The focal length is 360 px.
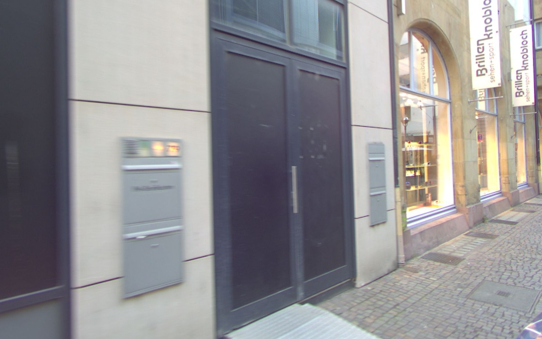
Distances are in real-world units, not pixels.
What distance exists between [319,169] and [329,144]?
0.34 m

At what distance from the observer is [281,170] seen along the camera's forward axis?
331 cm

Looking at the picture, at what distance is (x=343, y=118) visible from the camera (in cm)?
396

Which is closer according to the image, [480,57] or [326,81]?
[326,81]

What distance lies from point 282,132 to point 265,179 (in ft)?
1.56

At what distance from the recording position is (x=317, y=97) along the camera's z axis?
3708mm

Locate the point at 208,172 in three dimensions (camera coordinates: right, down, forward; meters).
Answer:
(-0.46, 0.02, 2.63)

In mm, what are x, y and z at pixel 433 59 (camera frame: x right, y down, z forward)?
(3374, -2201, 7700)

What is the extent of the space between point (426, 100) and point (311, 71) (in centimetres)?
536

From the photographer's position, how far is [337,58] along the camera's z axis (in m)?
3.91

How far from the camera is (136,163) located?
2234mm

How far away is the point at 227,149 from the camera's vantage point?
2.81m

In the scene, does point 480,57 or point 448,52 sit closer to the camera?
point 448,52

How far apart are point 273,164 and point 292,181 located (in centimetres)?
29

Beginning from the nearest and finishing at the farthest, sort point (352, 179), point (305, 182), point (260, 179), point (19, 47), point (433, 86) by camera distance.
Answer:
point (19, 47) < point (260, 179) < point (305, 182) < point (352, 179) < point (433, 86)

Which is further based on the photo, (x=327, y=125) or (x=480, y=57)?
(x=480, y=57)

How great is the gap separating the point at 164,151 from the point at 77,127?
1.85ft

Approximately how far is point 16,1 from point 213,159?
1489mm

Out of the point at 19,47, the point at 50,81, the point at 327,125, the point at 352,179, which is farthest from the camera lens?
the point at 352,179

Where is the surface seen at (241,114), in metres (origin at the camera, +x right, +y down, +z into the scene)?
(-0.24, -0.44, 2.96)

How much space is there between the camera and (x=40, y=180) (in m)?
1.84

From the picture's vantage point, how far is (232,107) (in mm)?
2850

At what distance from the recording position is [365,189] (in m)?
4.30
